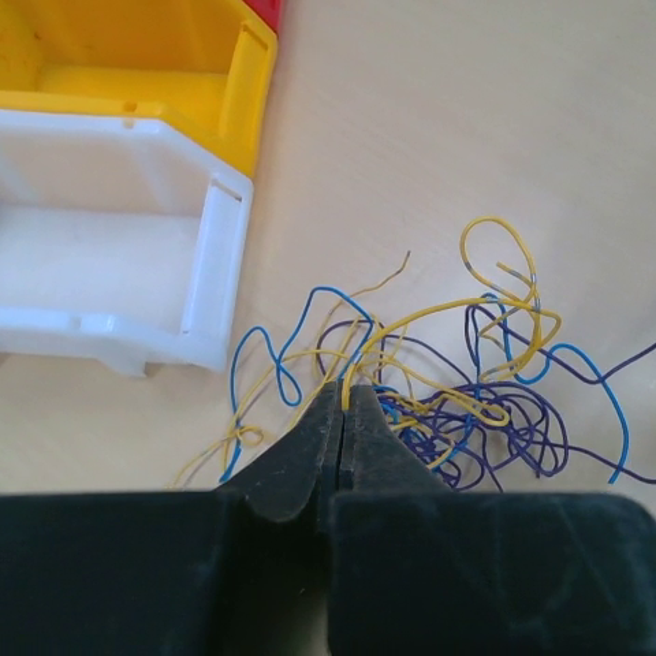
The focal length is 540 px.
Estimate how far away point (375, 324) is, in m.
0.328
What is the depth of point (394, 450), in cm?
9.5
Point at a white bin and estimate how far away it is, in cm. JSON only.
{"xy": [88, 233], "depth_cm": 34.1}
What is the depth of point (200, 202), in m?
0.331
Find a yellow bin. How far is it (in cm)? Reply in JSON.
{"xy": [182, 62], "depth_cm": 37.8}
